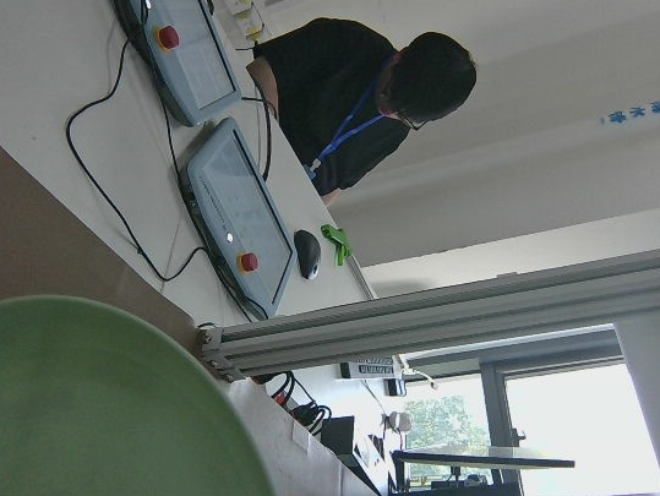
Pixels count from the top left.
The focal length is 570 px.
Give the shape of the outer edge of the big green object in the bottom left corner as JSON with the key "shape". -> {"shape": "curved"}
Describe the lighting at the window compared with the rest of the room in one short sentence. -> The window is very bright and overexposed, while the rest of the room is dimmer.
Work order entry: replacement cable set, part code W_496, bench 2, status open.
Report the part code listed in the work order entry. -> W_496
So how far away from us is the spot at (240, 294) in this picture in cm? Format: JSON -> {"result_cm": 89.6}
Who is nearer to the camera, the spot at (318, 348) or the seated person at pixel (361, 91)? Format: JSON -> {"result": "spot at (318, 348)"}
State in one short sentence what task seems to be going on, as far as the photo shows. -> A person is at a table with control panels, perhaps working with robot equipment, but the exact task isn't clear.
